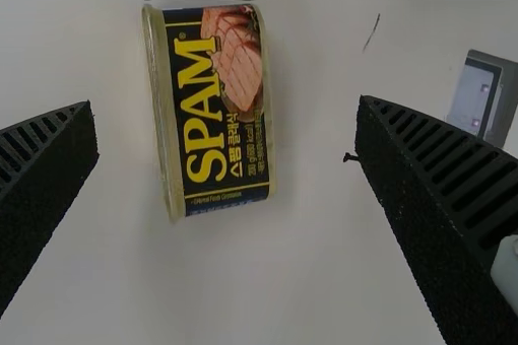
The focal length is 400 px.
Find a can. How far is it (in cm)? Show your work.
Location: (207, 56)
Endpoints: (201, 9), (225, 207)
Size in the image = √((225 − 201)² + (207 − 9)²) = 199 px
Physical size ≈ 8.8 cm
Distance = focal length × physical size ÷ size in the image = 400 × 8.8 ÷ 199 = 17.7 cm
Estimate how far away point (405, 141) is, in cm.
9.7
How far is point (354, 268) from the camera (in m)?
0.263
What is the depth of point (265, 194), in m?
0.186
